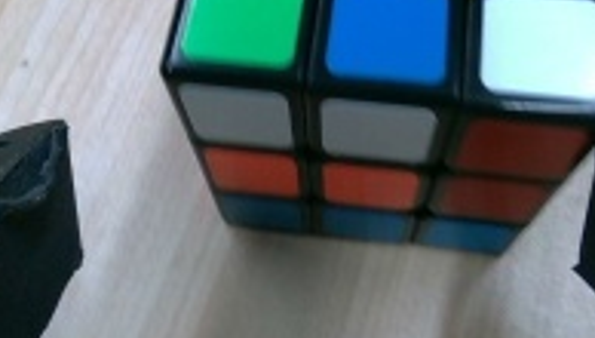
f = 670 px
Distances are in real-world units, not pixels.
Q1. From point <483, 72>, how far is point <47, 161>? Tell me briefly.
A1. Approximately 0.058m.

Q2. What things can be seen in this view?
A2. A colourful puzzle cube on a pale wood-grain surface, with dark gripper fingers at the left and right edges.

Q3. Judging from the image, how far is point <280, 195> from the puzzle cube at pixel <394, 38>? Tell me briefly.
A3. Just about 0.045m.

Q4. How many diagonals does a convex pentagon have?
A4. A convex pentagon has five diagonals.

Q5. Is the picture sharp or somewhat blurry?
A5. The picture is somewhat blurry.

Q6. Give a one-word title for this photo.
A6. Cube

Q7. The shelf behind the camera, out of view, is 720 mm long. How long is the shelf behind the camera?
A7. The shelf is 720 mm long.

